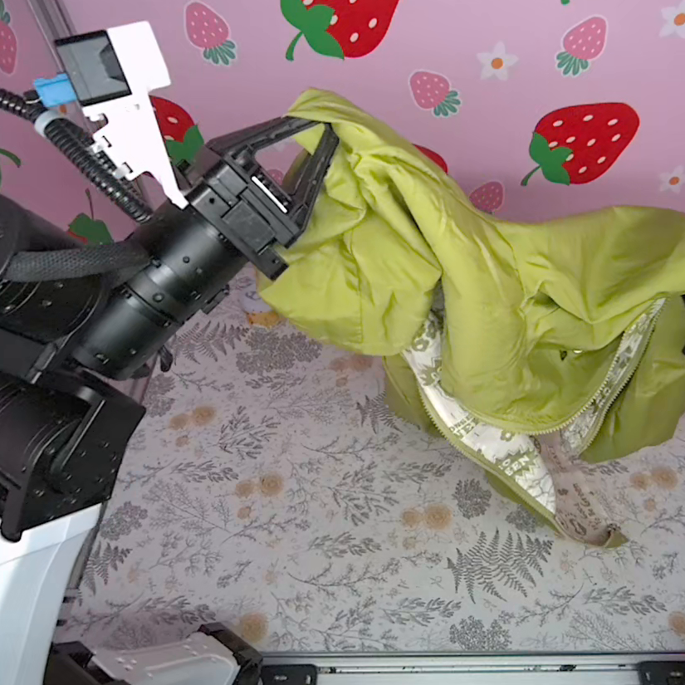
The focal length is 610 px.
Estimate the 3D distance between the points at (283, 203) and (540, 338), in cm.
25.3
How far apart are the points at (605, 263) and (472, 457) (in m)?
0.23
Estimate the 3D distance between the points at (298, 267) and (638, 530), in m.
0.69
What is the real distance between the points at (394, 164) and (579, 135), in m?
0.81
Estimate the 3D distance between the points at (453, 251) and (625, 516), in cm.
68.3
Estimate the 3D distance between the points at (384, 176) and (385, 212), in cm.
2.4
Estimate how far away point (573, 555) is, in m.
0.87
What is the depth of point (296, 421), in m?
1.02
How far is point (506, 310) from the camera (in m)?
0.45
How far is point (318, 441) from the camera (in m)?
0.99
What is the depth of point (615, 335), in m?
0.55
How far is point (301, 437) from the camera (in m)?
0.99
